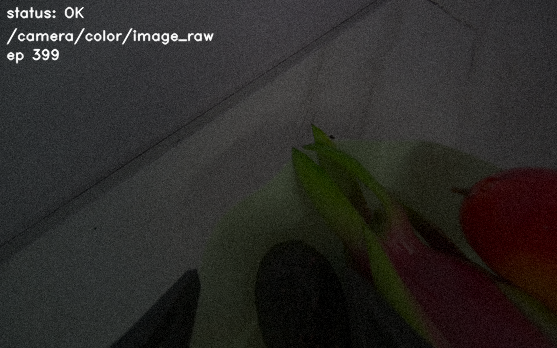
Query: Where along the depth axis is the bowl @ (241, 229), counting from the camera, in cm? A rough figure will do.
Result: 12
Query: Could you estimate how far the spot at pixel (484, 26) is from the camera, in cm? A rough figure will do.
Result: 22
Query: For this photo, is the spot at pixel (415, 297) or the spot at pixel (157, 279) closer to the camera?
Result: spot at pixel (415, 297)
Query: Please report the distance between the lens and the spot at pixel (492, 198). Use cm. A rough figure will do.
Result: 8
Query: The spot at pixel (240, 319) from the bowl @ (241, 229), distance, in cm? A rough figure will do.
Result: 5
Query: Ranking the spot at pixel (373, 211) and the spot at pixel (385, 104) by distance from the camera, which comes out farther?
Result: spot at pixel (385, 104)
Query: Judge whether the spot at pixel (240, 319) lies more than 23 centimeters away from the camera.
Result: No.
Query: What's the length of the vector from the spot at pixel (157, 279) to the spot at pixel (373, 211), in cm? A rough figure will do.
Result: 17
